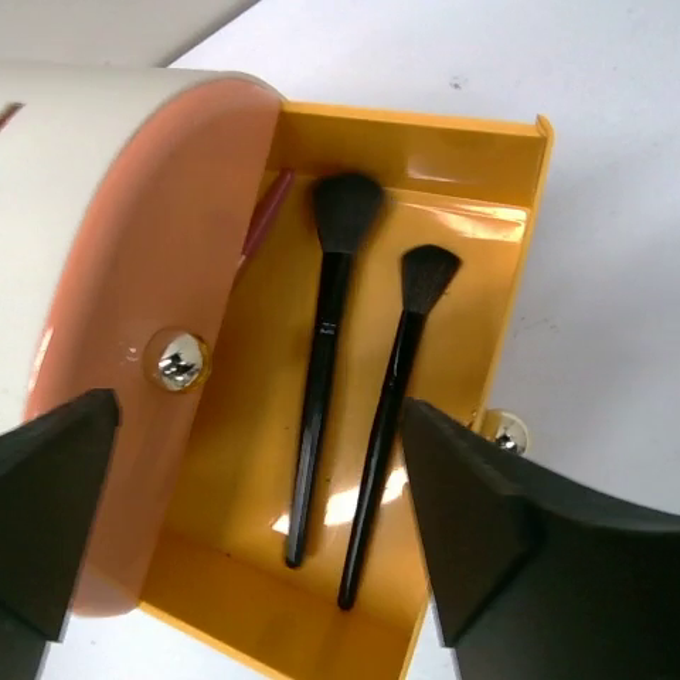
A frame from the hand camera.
What lateral correction lines the TCP up with the black flared-tip brush at (x=349, y=199)?
right: 1.6 inches

how far in front of the tool tip is the black flared-tip brush at (x=349, y=199), along the approach
5.7 inches

